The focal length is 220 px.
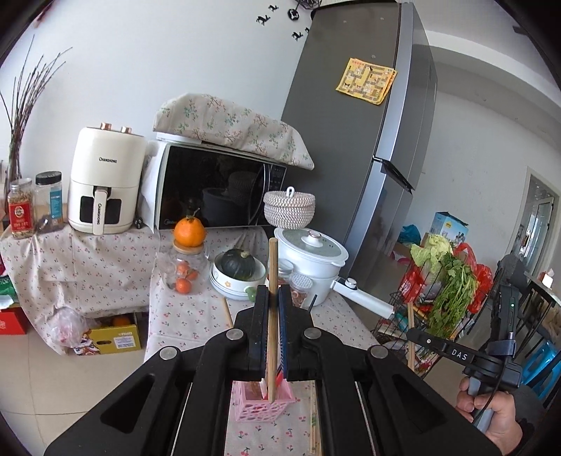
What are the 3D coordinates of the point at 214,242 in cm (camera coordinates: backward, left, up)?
(-76.0, 21.6, -2.0)

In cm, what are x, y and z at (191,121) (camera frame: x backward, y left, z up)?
(-44.6, 20.2, 28.3)

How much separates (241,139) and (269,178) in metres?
0.205

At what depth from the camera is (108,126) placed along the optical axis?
40.8 centimetres

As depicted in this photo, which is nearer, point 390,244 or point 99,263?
point 99,263

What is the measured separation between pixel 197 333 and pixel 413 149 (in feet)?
3.950

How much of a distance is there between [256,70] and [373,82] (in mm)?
554

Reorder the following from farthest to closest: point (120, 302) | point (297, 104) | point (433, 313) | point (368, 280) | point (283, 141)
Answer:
point (368, 280), point (297, 104), point (283, 141), point (120, 302), point (433, 313)

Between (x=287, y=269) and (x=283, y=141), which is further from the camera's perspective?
(x=283, y=141)

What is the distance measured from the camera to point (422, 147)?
1029 mm

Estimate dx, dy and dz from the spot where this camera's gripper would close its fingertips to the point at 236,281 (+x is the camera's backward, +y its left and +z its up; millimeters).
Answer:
(-407, 96, -79)

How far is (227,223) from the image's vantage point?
28.83 inches

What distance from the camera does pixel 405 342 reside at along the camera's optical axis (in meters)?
0.577

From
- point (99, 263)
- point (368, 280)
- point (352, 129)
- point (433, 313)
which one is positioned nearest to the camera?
point (433, 313)

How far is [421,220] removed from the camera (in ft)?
8.206

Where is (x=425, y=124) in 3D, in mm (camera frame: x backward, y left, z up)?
(-925, -910, 674)

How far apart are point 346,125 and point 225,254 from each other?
0.703 meters

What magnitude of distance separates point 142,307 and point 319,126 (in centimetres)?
102.4

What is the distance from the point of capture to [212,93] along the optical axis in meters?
0.749

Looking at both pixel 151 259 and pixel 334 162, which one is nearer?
pixel 151 259

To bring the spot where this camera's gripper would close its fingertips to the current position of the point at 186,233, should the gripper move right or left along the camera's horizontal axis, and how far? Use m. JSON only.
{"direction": "left", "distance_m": 0.211}

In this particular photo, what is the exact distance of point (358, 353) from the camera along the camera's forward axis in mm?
66

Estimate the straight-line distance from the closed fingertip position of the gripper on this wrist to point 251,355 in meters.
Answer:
0.063

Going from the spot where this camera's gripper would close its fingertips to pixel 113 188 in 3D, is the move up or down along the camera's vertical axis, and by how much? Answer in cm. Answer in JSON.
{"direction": "up", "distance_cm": 16.4}

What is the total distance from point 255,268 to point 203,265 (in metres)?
0.145

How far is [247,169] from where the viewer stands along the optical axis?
680mm

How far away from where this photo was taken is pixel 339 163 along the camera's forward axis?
2.722 feet
